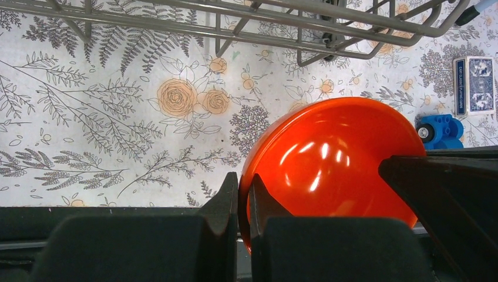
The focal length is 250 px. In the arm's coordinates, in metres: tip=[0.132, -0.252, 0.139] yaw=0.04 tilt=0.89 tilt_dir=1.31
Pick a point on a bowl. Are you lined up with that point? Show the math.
Bowl: at (319, 152)
Spot straight below the gripper: (206, 157)
Offset right in the image: about 0.051 m
Offset up in the image: about 0.013 m
Image right, in the arm's axes = (cos(yaw), sin(yaw)) = (cos(0.04), sin(0.04)) = (0.999, 0.040)
Image up, in the arm's axes = (-sin(yaw), cos(yaw)) = (-0.040, 0.999)
Move = offset right * image right + offset up * image up = 0.051 * (0.999, 0.040) + 0.013 * (-0.040, 0.999) = (0.050, 0.015) m
New position = tip + move = (0.132, -0.252) + (0.050, 0.015) = (0.182, -0.237) m
Length of the move = sqrt(0.050^2 + 0.015^2) = 0.052 m
Lined up (within 0.02 m)? 0.052 >= 0.02, so no
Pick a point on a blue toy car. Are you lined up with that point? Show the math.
Blue toy car: at (440, 129)
Spot straight below the gripper: (206, 157)
Offset right in the image: about 0.312 m
Offset up in the image: about 0.033 m
Image right, in the arm's axes = (cos(yaw), sin(yaw)) = (cos(0.04), sin(0.04)) = (0.999, 0.040)
Image up, in the arm's axes = (-sin(yaw), cos(yaw)) = (-0.040, 0.999)
Move = offset right * image right + offset up * image up = 0.312 * (0.999, 0.040) + 0.033 * (-0.040, 0.999) = (0.310, 0.045) m
New position = tip + move = (0.132, -0.252) + (0.310, 0.045) = (0.442, -0.207) m
Length of the move = sqrt(0.310^2 + 0.045^2) = 0.313 m
Lined up (within 0.02 m)? 0.313 >= 0.02, so no
